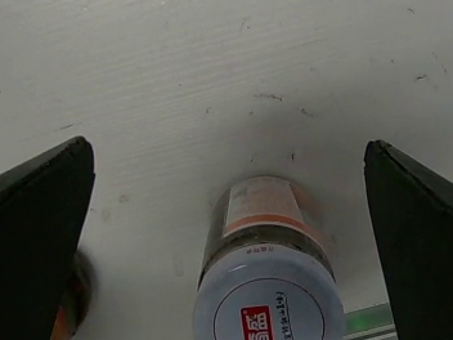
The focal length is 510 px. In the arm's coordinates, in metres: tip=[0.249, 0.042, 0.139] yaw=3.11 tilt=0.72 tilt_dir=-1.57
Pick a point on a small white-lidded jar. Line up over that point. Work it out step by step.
Small white-lidded jar: at (268, 316)
Going straight down, the gripper lands at: (245, 87)
Offset right in the picture ≈ 0.013 m
Offset up in the picture ≈ -0.077 m
Picture right, in the arm's axes = (cos(yaw), sin(yaw)) = (cos(3.11), sin(3.11)) = (-1.000, 0.032)
Picture up, in the arm's axes = (-sin(yaw), cos(yaw)) = (-0.032, -1.000)
Move = offset right * picture right + offset up * picture up = 0.013 * (-1.000, 0.032) + (-0.077) * (-0.032, -1.000) = (-0.011, 0.077) m
Goal = tip + move = (0.249, 0.042) + (-0.011, 0.077) = (0.238, 0.119) m
Length of the move = sqrt((-0.011)^2 + 0.077^2) = 0.078 m
Lined up before the move (within 0.02 m)? 0.078 >= 0.02, so no
